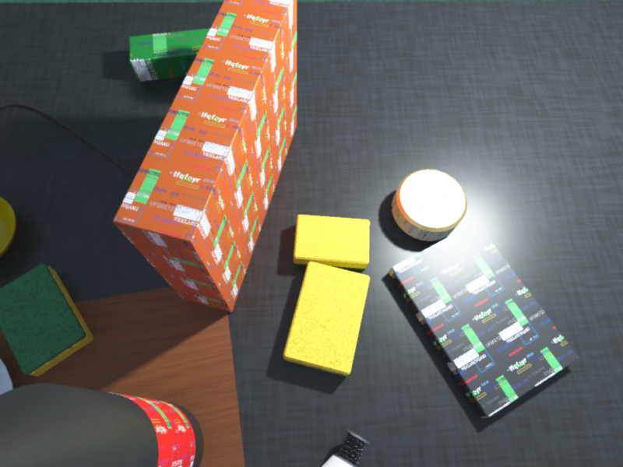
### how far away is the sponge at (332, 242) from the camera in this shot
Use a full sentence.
The sponge at (332, 242) lies at roughly 50 cm from the camera.

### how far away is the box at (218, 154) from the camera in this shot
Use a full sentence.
The box at (218, 154) lies at roughly 33 cm from the camera.

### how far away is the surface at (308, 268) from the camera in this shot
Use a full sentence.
The surface at (308, 268) lies at roughly 49 cm from the camera.

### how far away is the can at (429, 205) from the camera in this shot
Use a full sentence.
The can at (429, 205) lies at roughly 51 cm from the camera.

